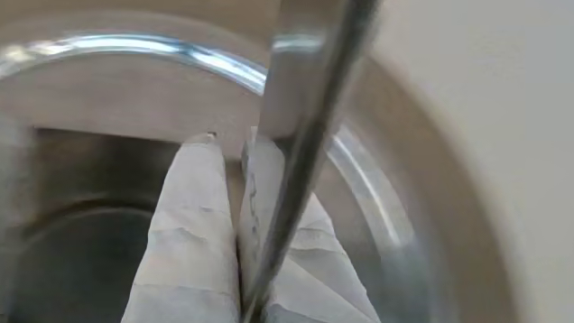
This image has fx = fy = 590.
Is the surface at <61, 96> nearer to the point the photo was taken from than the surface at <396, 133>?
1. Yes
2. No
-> 1
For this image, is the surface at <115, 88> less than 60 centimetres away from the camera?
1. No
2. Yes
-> 2
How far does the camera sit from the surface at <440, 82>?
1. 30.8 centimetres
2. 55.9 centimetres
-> 1
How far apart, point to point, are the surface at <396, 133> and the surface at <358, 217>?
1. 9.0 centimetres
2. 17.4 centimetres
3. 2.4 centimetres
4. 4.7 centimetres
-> 4
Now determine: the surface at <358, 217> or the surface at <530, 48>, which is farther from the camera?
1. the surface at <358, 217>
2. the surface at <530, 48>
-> 2
